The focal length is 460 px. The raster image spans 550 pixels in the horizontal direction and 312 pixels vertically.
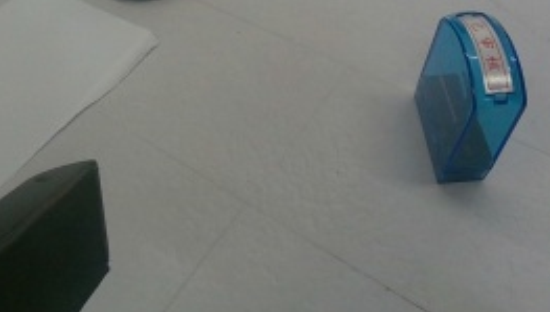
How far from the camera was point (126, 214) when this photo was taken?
20.4 cm

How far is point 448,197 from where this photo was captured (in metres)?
0.194

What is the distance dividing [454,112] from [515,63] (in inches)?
1.05

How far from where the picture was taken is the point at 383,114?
0.721 feet

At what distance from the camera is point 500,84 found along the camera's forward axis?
154mm

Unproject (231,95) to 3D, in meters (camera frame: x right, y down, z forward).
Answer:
(-0.022, -0.031, 0.233)

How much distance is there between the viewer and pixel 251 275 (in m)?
0.185

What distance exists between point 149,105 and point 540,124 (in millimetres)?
191

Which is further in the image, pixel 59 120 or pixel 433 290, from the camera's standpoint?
pixel 59 120

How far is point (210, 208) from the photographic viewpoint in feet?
0.664

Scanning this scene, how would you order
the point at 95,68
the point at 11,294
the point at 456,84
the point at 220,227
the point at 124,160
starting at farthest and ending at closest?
the point at 95,68, the point at 124,160, the point at 220,227, the point at 456,84, the point at 11,294

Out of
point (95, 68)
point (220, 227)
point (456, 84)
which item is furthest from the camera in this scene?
point (95, 68)

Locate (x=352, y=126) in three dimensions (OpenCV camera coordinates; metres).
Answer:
(0.037, -0.014, 0.217)

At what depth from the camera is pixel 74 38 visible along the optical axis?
0.264m

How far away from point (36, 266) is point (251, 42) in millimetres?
200

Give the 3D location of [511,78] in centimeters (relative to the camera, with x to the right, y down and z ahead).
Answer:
(8.2, -2.7, 15.4)

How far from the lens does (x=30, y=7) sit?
0.924ft

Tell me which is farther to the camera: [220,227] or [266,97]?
[266,97]

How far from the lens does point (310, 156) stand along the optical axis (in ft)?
0.692

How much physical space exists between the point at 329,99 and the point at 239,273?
9.6 cm

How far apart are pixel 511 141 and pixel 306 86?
101mm

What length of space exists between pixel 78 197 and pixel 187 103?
0.155 metres

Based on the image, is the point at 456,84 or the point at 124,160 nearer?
the point at 456,84
